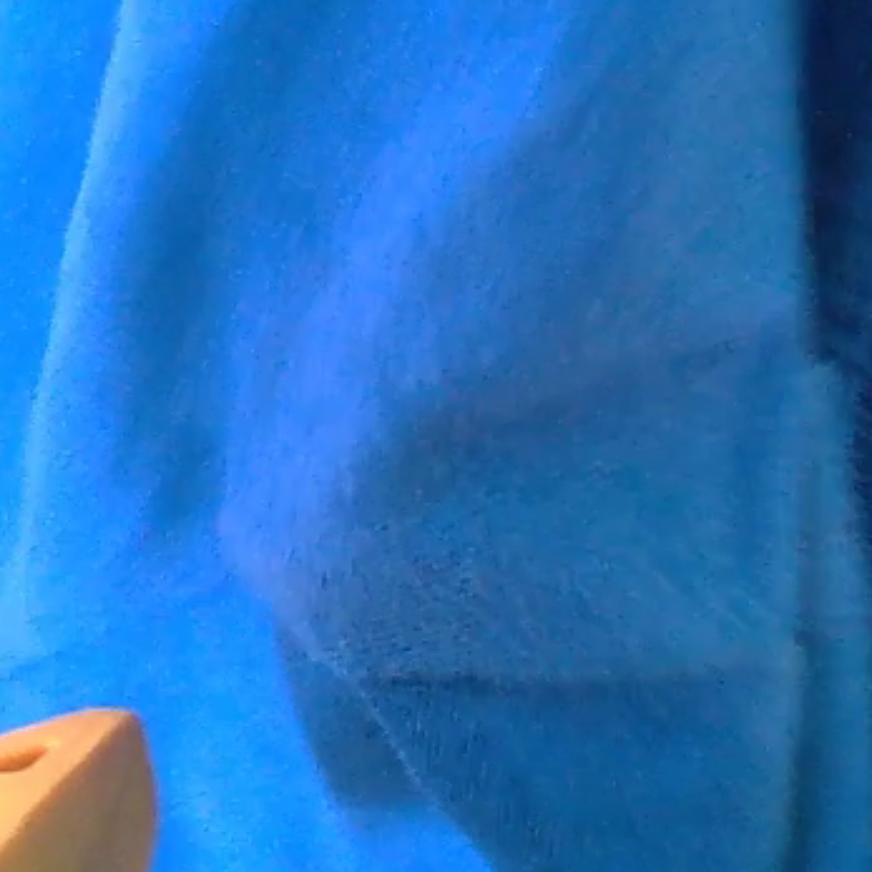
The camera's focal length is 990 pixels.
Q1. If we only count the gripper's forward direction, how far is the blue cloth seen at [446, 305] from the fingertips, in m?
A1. 0.005m.

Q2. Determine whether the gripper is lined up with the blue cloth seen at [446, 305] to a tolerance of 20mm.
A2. No.

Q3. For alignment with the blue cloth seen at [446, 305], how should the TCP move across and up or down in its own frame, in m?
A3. 0.004m left, 0.044m up.

